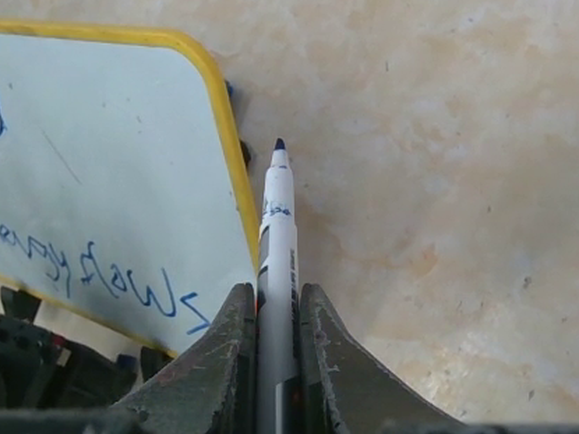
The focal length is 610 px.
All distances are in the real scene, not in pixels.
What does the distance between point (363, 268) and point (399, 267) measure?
22mm

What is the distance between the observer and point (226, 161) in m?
0.241

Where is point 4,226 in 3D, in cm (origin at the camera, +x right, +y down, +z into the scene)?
(-19.0, 0.6, 40.6)

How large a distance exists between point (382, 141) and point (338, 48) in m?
0.076

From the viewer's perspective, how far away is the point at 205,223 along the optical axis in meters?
0.274

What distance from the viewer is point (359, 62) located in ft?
1.276

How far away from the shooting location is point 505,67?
1.118ft

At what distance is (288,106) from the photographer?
0.408m

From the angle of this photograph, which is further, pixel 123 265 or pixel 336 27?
pixel 336 27

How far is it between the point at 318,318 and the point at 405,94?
0.282 metres

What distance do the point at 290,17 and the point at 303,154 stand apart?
0.104 m

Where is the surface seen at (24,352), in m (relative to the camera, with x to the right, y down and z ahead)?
(-0.139, 0.071, 0.318)

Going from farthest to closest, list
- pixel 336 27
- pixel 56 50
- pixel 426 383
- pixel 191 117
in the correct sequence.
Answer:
pixel 336 27 → pixel 426 383 → pixel 56 50 → pixel 191 117

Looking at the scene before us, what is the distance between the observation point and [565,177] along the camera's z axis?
313 millimetres

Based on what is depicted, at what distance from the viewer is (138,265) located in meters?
0.334

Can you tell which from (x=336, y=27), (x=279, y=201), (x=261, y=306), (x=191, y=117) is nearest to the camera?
(x=261, y=306)

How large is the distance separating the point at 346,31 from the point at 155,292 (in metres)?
0.208

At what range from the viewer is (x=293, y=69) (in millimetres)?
412

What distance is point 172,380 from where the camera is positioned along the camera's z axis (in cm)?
8.5

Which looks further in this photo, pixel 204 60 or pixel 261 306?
pixel 204 60

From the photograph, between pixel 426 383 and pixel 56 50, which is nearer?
pixel 56 50

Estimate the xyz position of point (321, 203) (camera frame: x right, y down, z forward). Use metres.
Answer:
(0.020, -0.009, 0.380)

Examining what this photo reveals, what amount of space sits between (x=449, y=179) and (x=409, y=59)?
0.272 feet
